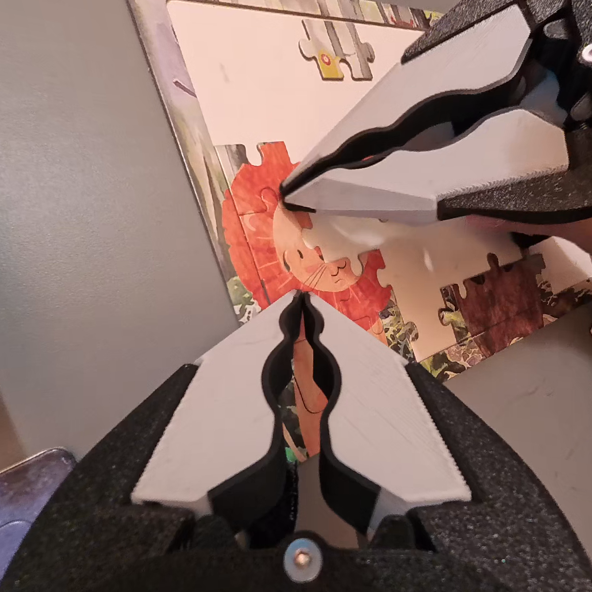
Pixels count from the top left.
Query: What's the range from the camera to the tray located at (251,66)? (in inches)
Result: 6.9 inches
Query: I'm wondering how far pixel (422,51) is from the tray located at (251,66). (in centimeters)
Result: 7.8 centimeters
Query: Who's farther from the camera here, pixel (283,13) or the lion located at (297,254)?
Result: pixel (283,13)
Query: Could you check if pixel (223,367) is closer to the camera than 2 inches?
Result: no
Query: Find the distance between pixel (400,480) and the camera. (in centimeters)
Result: 6.3 centimeters
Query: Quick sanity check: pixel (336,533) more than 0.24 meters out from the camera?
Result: no
